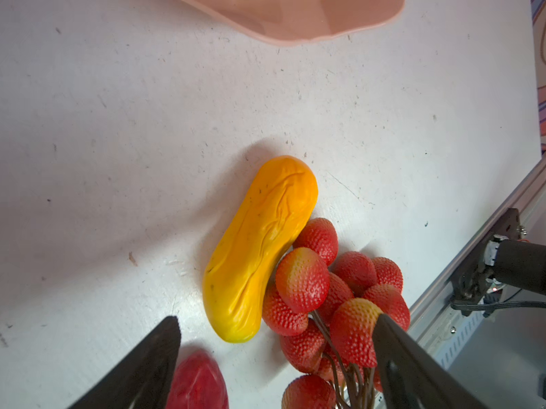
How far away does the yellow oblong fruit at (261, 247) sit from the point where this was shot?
I'd say 141 mm.
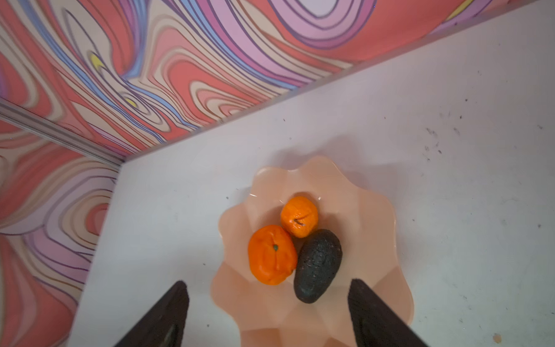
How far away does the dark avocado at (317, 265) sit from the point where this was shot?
I'd say 259 mm.
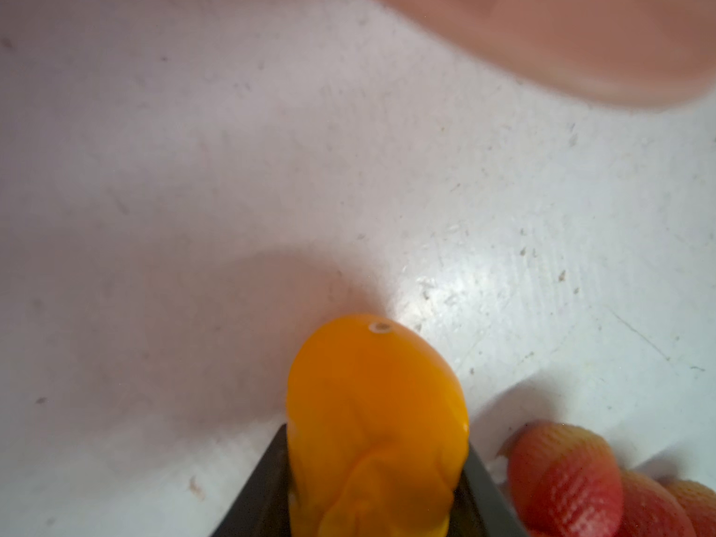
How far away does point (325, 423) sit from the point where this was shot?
I'd say 71 mm.
